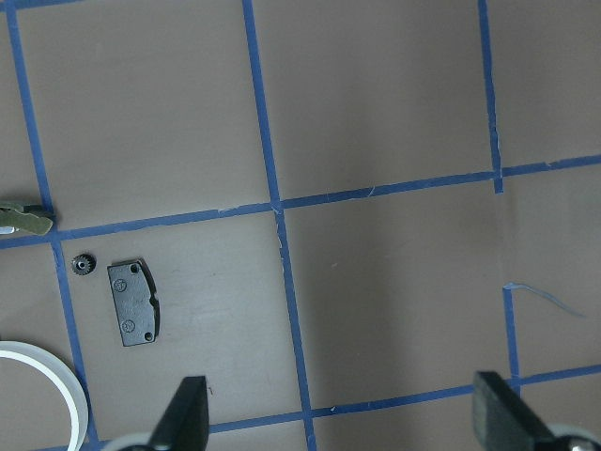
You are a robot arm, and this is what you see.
distance camera to the point at (270, 15)	45.3 cm
distance camera to the point at (251, 203)	47.0 cm
distance camera to the point at (256, 392)	49.0 cm
distance camera to the point at (452, 285)	48.7 cm
